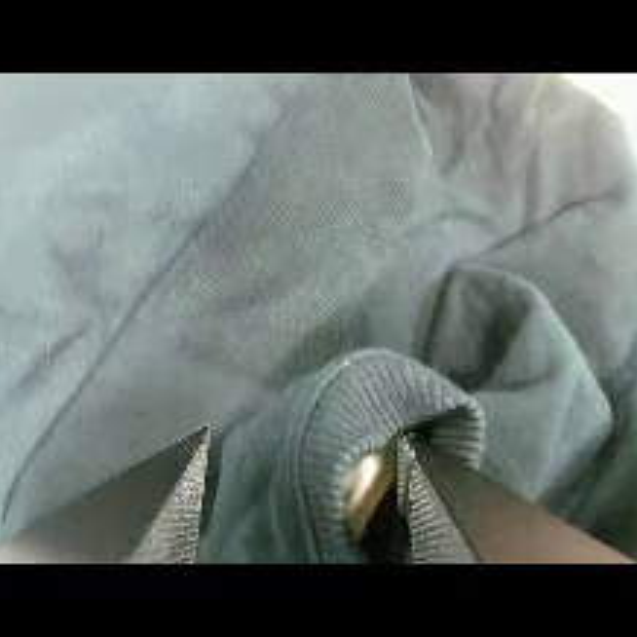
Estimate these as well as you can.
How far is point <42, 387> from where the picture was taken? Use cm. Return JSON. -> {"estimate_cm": 18.7}
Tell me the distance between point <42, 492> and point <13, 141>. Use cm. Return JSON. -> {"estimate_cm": 9.9}
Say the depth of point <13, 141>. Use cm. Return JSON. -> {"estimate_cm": 19.7}
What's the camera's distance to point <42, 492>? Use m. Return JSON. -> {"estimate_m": 0.184}
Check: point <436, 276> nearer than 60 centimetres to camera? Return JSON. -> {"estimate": true}
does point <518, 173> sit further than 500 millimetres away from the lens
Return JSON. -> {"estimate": false}
